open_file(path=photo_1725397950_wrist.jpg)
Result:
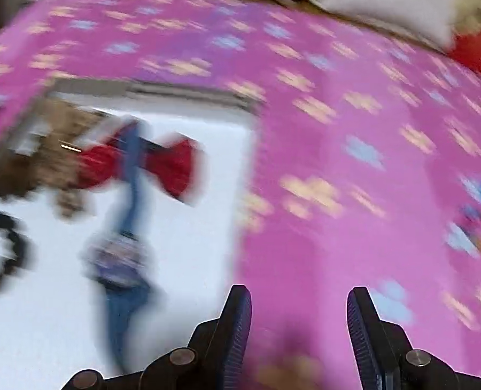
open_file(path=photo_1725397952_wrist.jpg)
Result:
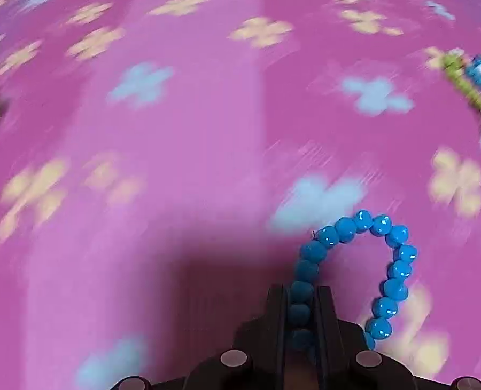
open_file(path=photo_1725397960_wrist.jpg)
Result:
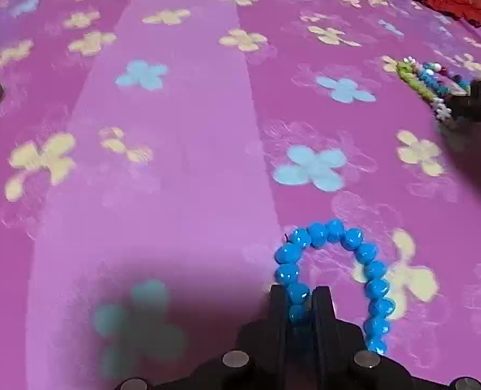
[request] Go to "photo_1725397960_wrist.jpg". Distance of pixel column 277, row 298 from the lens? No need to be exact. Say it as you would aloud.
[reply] eleven centimetres
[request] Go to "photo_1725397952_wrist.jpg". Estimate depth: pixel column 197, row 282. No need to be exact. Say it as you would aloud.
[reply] thirteen centimetres
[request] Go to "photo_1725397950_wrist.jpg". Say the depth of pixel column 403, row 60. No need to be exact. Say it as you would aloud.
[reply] fifty-two centimetres
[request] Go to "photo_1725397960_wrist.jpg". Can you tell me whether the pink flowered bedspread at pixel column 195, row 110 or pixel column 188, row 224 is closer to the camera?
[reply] pixel column 188, row 224
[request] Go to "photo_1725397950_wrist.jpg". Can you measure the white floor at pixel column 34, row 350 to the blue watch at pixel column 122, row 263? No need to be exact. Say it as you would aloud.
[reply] eight centimetres
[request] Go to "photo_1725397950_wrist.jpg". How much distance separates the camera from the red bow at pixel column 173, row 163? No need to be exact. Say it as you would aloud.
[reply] twenty-five centimetres
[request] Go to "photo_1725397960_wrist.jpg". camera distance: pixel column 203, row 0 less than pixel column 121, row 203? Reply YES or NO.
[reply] NO
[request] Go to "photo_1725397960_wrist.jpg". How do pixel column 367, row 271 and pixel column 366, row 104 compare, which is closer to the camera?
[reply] pixel column 367, row 271
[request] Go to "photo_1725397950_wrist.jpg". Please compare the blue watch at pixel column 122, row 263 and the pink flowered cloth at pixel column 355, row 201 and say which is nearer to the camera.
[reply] the blue watch
